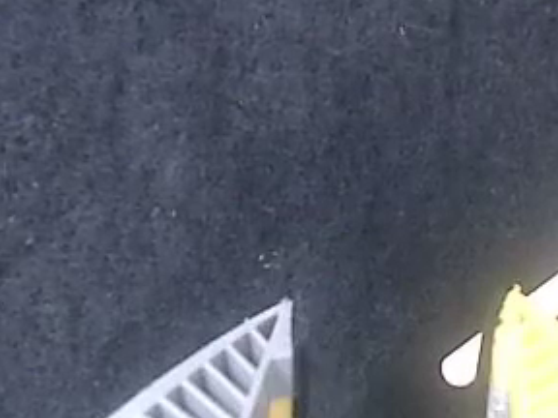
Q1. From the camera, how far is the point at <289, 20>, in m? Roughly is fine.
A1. Approximately 0.15 meters.

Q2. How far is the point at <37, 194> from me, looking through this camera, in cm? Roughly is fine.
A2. 15 centimeters, roughly.

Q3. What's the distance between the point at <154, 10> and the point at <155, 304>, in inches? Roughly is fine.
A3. My estimate is 2 inches.

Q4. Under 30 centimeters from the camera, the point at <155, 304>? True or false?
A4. true

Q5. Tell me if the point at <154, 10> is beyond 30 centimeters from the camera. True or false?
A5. false

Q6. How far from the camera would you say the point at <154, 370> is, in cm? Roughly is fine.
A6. Maybe 15 centimeters.

